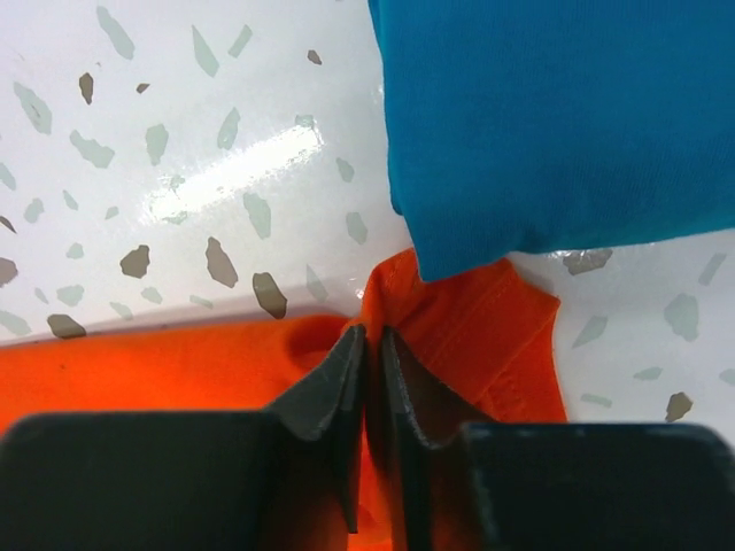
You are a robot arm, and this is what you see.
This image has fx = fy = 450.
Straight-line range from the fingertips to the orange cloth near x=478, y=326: 3.5 cm.
